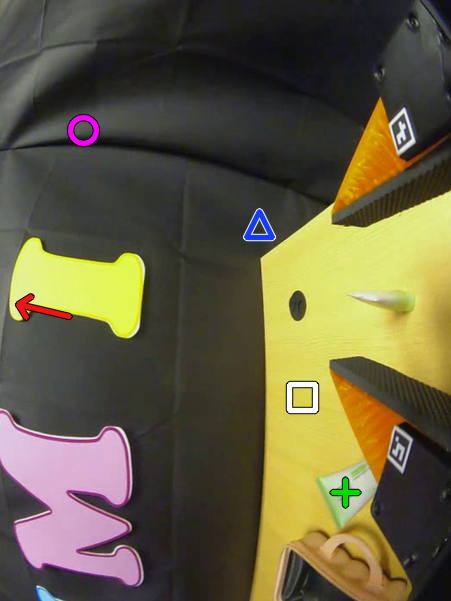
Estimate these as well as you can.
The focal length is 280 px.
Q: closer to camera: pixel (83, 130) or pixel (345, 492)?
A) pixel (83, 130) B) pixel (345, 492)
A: B) pixel (345, 492)
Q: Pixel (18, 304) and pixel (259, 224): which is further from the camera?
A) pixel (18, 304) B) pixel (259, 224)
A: B) pixel (259, 224)
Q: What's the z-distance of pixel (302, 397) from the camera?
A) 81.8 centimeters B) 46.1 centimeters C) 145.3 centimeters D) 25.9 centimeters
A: B) 46.1 centimeters
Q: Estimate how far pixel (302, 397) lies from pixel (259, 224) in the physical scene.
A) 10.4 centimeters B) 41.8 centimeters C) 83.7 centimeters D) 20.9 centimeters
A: B) 41.8 centimeters
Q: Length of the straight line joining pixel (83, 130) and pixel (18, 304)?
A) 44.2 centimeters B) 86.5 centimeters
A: A) 44.2 centimeters
